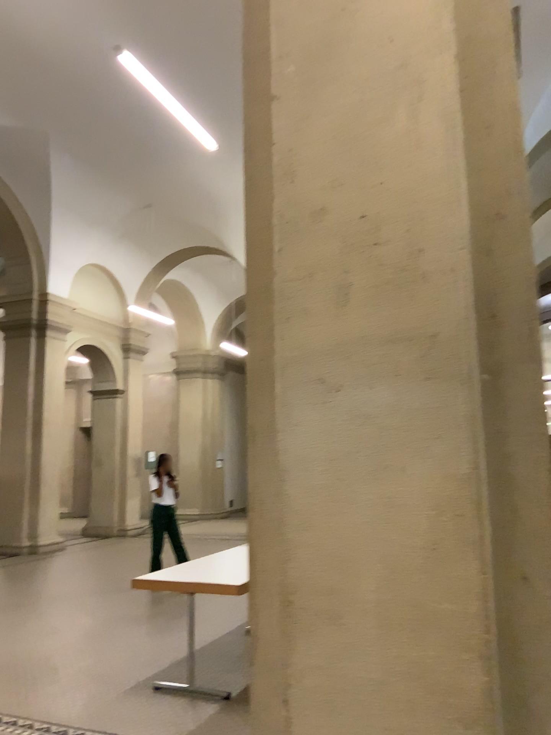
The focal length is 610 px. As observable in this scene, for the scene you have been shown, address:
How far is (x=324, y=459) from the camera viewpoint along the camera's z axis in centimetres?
171

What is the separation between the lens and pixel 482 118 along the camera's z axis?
1861 mm

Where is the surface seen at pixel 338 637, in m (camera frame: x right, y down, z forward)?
(0.16, 0.72, 1.62)

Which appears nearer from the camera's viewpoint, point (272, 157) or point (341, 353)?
point (341, 353)

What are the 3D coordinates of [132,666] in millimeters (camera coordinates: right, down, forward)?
(-1039, 2160, 4406)

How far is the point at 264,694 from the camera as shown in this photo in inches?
68.0

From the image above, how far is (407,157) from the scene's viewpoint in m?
1.75

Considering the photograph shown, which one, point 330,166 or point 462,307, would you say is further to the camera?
point 330,166

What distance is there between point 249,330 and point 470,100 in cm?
99

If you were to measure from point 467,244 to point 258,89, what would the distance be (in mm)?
968

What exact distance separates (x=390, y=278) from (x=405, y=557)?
75cm

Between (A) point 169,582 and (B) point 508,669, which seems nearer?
(B) point 508,669

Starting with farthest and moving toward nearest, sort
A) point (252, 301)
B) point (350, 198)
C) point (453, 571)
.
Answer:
point (252, 301), point (350, 198), point (453, 571)

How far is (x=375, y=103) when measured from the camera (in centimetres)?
180

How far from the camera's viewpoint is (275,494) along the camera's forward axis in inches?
70.3

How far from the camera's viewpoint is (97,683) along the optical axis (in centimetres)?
414

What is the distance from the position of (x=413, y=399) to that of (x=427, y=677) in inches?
27.5

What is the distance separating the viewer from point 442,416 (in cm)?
161

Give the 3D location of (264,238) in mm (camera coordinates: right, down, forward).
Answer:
(-41, -414, 1996)

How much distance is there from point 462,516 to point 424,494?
107mm

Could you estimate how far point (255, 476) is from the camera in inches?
77.6

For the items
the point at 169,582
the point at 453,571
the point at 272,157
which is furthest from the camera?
the point at 169,582

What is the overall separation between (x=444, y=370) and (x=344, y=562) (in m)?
0.58
